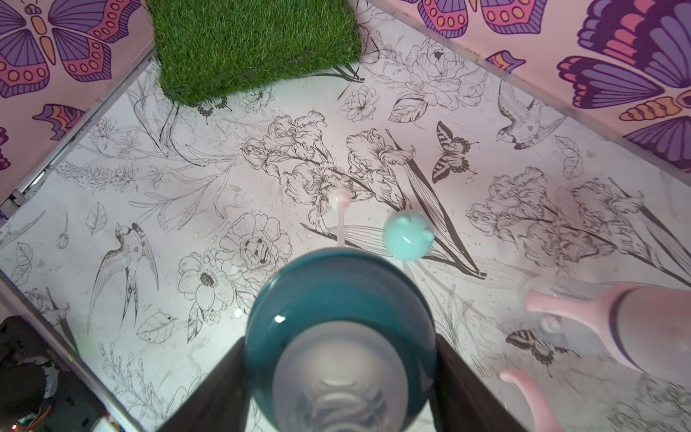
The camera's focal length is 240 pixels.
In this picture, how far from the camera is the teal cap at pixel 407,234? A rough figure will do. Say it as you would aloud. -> thirty-one centimetres
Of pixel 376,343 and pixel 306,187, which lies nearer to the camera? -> pixel 376,343
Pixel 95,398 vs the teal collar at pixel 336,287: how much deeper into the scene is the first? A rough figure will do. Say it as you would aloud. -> twenty-six centimetres
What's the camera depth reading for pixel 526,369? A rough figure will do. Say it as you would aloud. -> thirty-two centimetres
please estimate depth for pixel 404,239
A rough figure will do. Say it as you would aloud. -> thirty-one centimetres
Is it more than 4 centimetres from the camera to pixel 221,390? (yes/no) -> yes
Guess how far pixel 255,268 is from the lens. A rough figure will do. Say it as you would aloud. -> thirty-six centimetres
